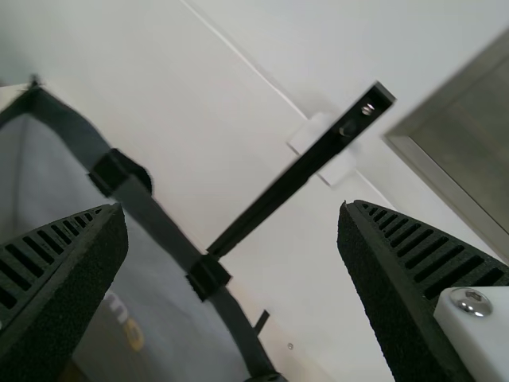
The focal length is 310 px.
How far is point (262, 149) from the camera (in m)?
0.549
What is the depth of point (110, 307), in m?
0.363
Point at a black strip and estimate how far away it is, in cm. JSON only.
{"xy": [332, 142], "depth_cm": 47.5}
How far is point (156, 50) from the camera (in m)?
0.568
